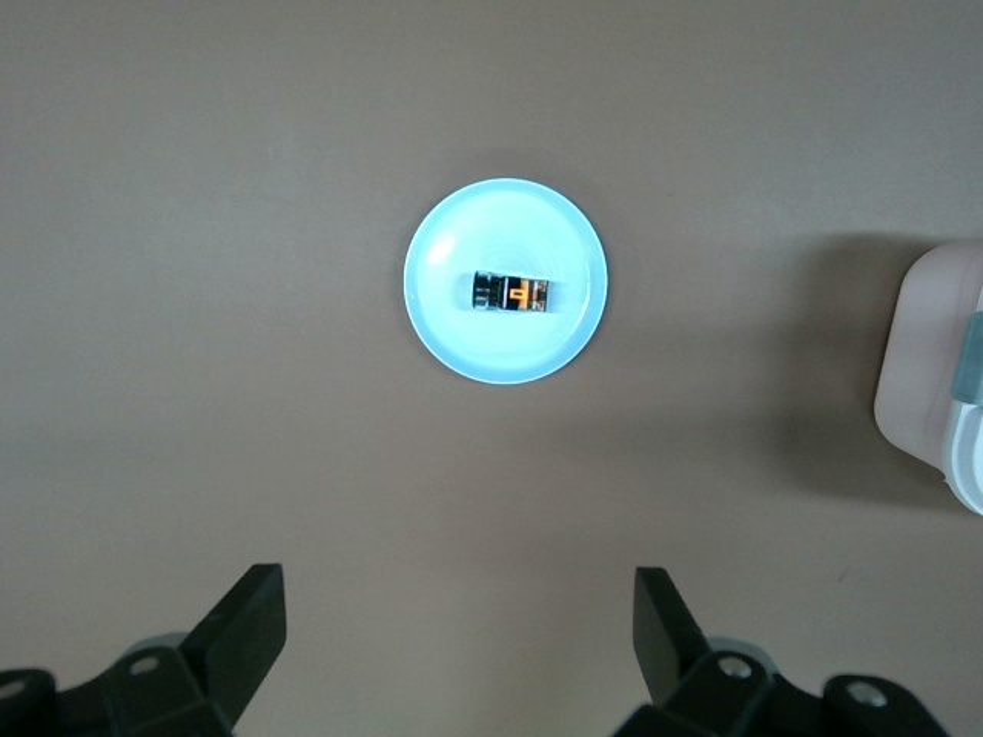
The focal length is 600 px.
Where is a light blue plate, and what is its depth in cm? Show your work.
Location: (499, 226)
Endpoints: (506, 178), (506, 383)
Apparent size = 383 − 178 = 205 px
Physical size ≈ 18.6 cm
Distance = focal length × physical size ÷ apparent size = 600 × 18.6 ÷ 205 = 54.4 cm
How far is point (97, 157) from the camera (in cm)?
54.6
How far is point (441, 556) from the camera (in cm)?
60.5
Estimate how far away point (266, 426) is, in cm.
58.6
